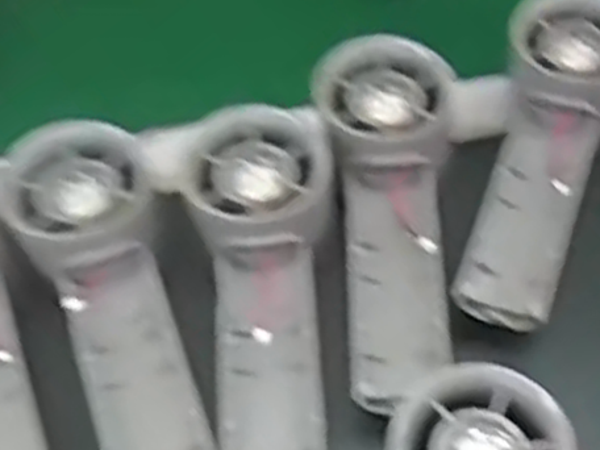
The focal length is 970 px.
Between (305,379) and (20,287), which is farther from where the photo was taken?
(20,287)

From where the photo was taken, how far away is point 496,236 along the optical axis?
39.0 centimetres

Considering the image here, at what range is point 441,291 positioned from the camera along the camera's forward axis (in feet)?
1.215

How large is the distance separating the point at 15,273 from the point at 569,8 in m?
0.258

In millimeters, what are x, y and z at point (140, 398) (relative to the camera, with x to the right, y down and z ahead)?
(-57, 62, 355)

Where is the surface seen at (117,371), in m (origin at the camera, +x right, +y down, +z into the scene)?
(-0.066, 0.054, 0.363)

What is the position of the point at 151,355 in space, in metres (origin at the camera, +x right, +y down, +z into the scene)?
(-0.054, 0.049, 0.365)

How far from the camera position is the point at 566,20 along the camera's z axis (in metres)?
0.423

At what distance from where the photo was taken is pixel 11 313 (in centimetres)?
38.4

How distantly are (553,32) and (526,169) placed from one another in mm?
66

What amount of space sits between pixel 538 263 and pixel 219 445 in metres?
0.143

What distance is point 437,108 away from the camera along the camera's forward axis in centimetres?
40.4

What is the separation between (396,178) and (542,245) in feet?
0.216

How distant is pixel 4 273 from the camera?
0.392m

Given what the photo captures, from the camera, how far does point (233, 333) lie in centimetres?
36.8

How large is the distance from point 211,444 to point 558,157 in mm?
188

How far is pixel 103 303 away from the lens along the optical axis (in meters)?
0.382

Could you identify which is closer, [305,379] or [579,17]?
[305,379]

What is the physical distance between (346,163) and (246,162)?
0.138ft

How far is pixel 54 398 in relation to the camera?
1.257 feet

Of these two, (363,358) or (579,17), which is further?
(579,17)
